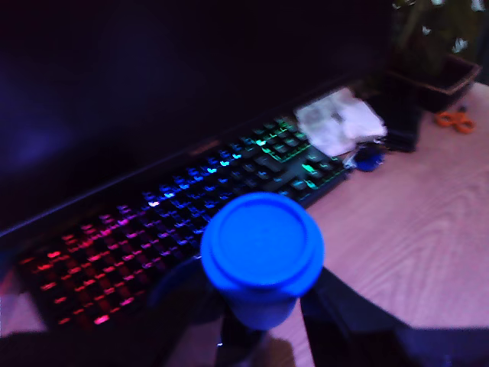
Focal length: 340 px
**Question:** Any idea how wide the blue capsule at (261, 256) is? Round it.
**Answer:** I'd put it at 3 cm.

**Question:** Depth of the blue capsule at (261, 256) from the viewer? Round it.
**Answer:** 10 cm from the camera.

